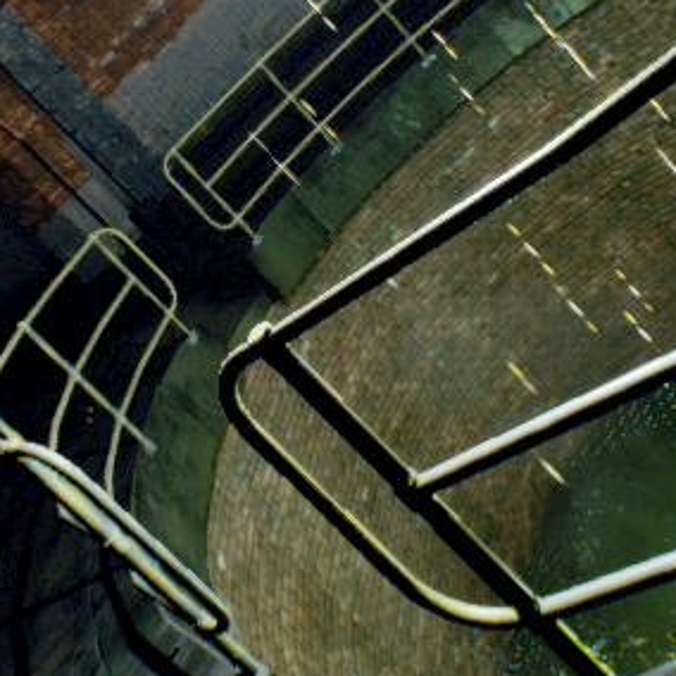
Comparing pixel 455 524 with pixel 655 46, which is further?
pixel 655 46

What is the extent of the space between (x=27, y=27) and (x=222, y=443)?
6.62 meters

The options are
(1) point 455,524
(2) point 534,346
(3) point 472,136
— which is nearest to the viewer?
(1) point 455,524

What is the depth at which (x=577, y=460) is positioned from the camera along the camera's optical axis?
10457 mm

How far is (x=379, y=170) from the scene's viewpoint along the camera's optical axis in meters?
8.51

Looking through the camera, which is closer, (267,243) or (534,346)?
(267,243)

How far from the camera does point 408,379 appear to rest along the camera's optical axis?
9.18 meters

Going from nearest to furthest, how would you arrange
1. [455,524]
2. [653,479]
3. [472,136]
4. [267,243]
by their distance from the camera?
1. [455,524]
2. [267,243]
3. [472,136]
4. [653,479]

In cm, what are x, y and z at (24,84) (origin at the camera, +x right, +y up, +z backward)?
(-432, 347, -959)

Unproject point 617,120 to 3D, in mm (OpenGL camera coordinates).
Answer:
(483, 390, -1348)

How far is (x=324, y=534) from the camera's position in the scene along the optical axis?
25.3 feet

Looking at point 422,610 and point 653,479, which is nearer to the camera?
point 422,610

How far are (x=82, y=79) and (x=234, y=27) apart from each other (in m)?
2.46

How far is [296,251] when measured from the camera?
8087 mm

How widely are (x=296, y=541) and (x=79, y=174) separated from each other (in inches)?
228

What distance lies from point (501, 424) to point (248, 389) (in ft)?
12.0

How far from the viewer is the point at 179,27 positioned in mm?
10589

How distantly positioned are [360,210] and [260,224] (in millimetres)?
1448

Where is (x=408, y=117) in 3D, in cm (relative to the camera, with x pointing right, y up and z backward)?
(78, 252, -843)

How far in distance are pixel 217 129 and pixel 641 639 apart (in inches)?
337

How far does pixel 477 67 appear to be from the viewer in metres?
8.31

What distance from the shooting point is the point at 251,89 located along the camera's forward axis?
11.2 m

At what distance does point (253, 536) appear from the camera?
22.7ft
